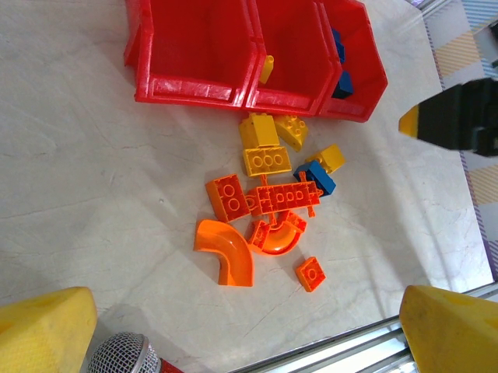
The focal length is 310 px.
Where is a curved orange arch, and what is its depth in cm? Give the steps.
Pixel: (216, 237)
Edges: (203, 221), (249, 286)
Span in the image = sqrt((249 - 203)^2 + (286 - 221)^2) = 80 px
Real span ≈ 8.5 cm
Distance = focal length * real span / span in the image = 310 * 8.5 / 80 = 32.9 cm
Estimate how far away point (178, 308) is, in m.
0.293
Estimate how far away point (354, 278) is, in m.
0.432
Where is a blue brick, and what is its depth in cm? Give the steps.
Pixel: (315, 172)
Edges: (300, 166), (334, 188)
Span in the image = sqrt((334 - 300)^2 + (188 - 166)^2) = 40 px
Real span ≈ 5.4 cm
Distance = focal length * real span / span in the image = 310 * 5.4 / 40 = 41.9 cm
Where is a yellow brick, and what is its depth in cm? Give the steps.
Pixel: (331, 159)
Edges: (321, 151), (332, 172)
Span in the image = sqrt((332 - 321)^2 + (172 - 151)^2) = 24 px
Real span ≈ 3.2 cm
Distance = focal length * real span / span in the image = 310 * 3.2 / 24 = 41.3 cm
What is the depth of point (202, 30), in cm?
38.3
